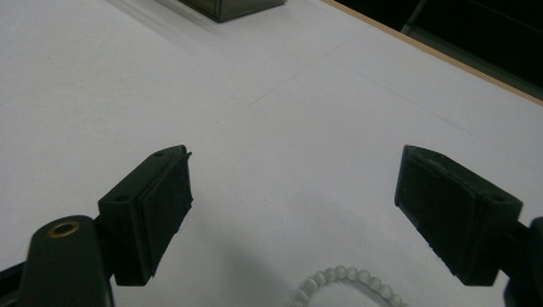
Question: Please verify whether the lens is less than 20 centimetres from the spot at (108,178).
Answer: Yep

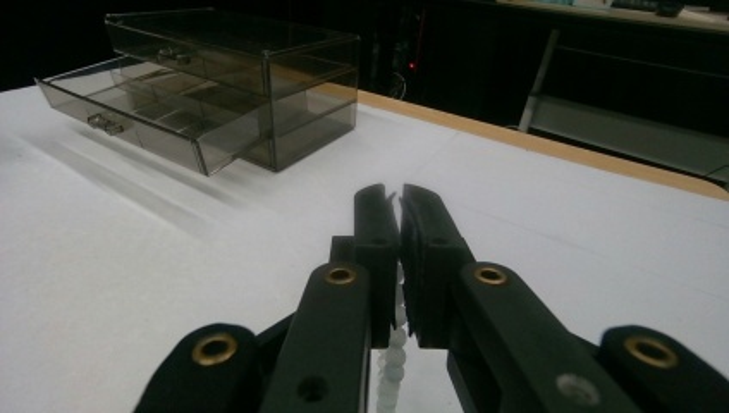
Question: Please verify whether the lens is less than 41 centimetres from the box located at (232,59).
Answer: Yep

